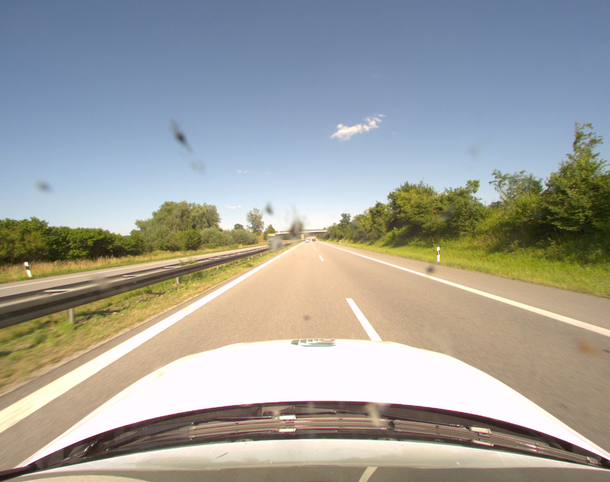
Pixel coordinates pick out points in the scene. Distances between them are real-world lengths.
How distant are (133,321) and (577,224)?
16448 mm

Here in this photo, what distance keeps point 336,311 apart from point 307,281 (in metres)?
3.94

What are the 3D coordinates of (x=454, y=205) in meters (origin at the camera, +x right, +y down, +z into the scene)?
(11.54, -2.70, 20.61)

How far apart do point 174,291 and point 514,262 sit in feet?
49.4

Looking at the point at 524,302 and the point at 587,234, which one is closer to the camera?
the point at 524,302

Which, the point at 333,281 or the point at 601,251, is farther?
the point at 601,251

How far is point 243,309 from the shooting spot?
5.90m

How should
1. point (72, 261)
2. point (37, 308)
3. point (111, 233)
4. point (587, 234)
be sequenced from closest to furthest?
1. point (37, 308)
2. point (587, 234)
3. point (72, 261)
4. point (111, 233)

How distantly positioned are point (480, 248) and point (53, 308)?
65.0 ft

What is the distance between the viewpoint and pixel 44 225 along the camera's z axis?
2719 cm

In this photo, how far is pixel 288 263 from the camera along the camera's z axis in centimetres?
1683

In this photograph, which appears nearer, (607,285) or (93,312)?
(93,312)

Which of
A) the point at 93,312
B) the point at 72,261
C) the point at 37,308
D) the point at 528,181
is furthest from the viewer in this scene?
the point at 72,261

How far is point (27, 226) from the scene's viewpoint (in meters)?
26.6

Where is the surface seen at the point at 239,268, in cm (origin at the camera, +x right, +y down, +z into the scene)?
(-325, 136, 1352)

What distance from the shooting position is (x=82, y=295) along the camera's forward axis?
4.95m

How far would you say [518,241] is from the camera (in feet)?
47.0

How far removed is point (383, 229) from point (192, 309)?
41.0m

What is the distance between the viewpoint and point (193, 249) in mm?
61041

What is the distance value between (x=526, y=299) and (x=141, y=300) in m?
9.25

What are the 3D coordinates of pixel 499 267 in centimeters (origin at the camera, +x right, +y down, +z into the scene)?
(820, 110, 1122)

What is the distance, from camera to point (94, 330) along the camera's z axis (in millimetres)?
4574

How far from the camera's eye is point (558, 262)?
444 inches
